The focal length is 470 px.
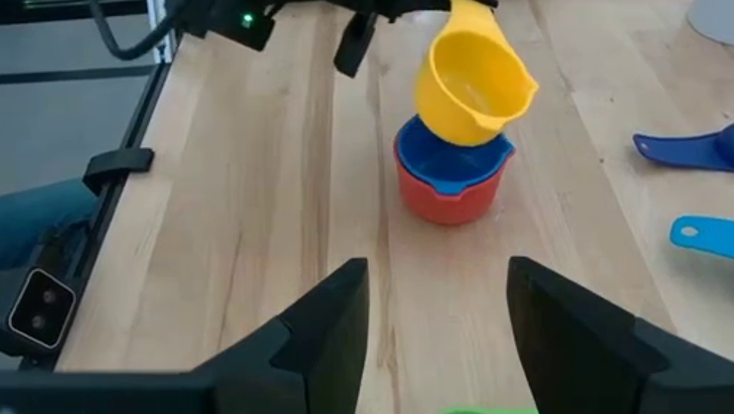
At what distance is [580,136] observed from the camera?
41.2cm

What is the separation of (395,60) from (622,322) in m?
0.47

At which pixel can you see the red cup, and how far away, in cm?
[450,198], 33.0 cm

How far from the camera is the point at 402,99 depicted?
1.518 feet

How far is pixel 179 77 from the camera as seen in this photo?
516 millimetres

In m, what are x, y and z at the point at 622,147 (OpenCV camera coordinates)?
(0.225, -0.052, 0.400)

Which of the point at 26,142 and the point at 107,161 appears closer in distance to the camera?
the point at 107,161

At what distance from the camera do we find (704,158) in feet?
1.25

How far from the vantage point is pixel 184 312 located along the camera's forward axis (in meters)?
0.34

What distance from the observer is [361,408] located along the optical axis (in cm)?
29.3

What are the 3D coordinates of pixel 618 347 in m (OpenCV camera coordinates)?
(0.034, 0.019, 0.063)

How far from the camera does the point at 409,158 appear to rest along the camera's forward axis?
0.34 metres

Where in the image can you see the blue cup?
(455,156)

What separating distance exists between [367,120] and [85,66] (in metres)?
1.98

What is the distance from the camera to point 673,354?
0.06 m

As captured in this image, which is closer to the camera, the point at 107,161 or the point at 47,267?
the point at 47,267

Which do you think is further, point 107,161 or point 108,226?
point 107,161

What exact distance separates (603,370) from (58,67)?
94.16 inches

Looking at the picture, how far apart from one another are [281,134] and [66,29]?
226.6 cm
